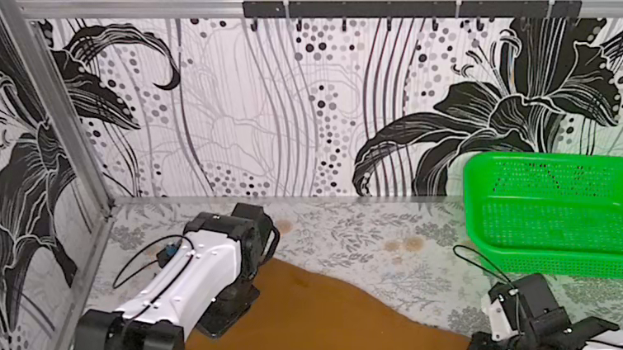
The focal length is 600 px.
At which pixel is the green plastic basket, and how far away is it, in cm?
(531, 215), 121.1 cm
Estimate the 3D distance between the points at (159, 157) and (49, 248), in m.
0.269
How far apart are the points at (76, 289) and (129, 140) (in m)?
0.303
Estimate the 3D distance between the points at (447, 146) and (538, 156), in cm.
18.0
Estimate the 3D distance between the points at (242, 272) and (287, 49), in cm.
47.7
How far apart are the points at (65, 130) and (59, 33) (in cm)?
18.5
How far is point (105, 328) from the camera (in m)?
0.533
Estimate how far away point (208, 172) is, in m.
1.219
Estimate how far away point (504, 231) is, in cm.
117.8
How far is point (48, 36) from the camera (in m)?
0.988
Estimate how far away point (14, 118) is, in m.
0.965
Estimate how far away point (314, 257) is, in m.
1.150
